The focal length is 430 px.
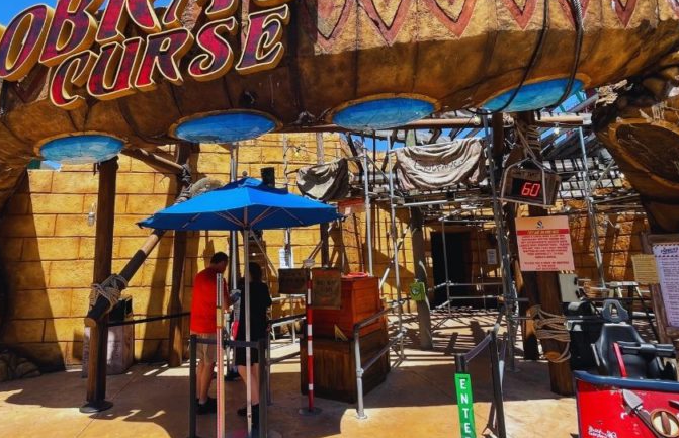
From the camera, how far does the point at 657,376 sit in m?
4.62

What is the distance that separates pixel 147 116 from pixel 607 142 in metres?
5.33

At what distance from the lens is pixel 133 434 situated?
15.3 feet

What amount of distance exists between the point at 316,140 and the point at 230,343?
25.3 feet

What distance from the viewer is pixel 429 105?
474 centimetres

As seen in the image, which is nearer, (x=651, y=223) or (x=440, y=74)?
(x=440, y=74)

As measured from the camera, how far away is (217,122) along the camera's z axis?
4702mm

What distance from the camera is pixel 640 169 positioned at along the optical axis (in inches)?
216

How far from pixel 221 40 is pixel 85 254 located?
5.25 meters

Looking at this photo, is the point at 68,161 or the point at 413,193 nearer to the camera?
the point at 68,161

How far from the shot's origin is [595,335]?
497 cm

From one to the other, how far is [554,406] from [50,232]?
7981 millimetres

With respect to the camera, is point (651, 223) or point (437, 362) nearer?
point (651, 223)

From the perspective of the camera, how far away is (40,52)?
177 inches

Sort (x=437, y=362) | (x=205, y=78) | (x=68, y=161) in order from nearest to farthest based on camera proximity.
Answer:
(x=205, y=78) < (x=68, y=161) < (x=437, y=362)

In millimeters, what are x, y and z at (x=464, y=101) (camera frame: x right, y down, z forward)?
(1369, -1325, 4834)

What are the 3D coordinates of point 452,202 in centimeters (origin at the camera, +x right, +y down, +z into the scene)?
(210, -36, 846)

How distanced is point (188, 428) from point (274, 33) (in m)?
4.22

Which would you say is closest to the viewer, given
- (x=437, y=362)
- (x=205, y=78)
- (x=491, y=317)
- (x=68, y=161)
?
(x=205, y=78)

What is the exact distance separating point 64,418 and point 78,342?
2.54 meters

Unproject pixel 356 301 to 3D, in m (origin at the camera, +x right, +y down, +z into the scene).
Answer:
(0.18, 0.99, 5.50)

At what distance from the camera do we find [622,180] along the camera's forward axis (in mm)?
10053

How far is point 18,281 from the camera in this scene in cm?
713
